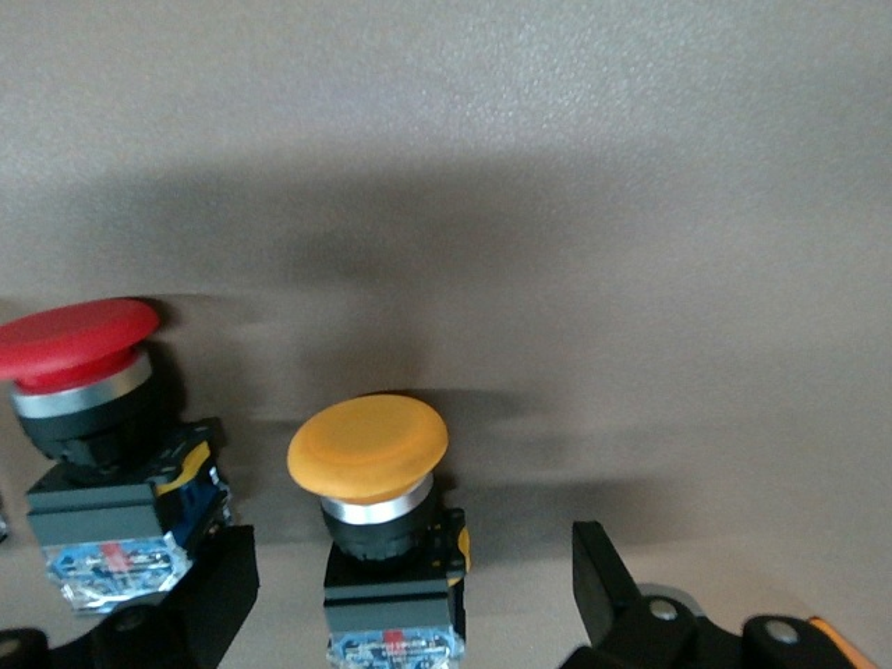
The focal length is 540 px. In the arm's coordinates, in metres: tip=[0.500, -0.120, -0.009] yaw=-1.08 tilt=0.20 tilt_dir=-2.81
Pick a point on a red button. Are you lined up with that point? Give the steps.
Red button: at (77, 342)
Going straight down, the gripper lands at: (413, 532)
Gap right in the picture: about -0.073 m
Gap up in the picture: about 0.070 m
Picture right, in the arm's axes = (cos(yaw), sin(yaw)) = (cos(-1.08), sin(-1.08)) = (0.471, -0.882)
Picture up, in the arm's axes = (-sin(yaw), cos(yaw)) = (0.882, 0.471)
Move = gap right * picture right + gap up * picture up = -0.073 * (0.471, -0.882) + 0.070 * (0.882, 0.471) = (0.027, 0.097) m
New position = tip + move = (0.500, -0.120) + (0.027, 0.097) = (0.527, -0.023) m
Distance to move = sqrt(0.027^2 + 0.097^2) = 0.101 m
Lined up (within 0.02 m)? 0.101 >= 0.02, so no
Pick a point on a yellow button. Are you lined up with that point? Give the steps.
Yellow button: at (368, 446)
Going straight down, the gripper lands at: (413, 532)
Gap right in the picture: about -0.008 m
Gap up in the picture: about 0.042 m
Picture right, in the arm's axes = (cos(yaw), sin(yaw)) = (cos(-1.08), sin(-1.08)) = (0.471, -0.882)
Picture up, in the arm's axes = (-sin(yaw), cos(yaw)) = (0.882, 0.471)
Move = gap right * picture right + gap up * picture up = -0.008 * (0.471, -0.882) + 0.042 * (0.882, 0.471) = (0.033, 0.027) m
New position = tip + move = (0.500, -0.120) + (0.033, 0.027) = (0.533, -0.093) m
Distance to move = sqrt(0.033^2 + 0.027^2) = 0.043 m
Lined up (within 0.02 m)? 0.043 >= 0.02, so no
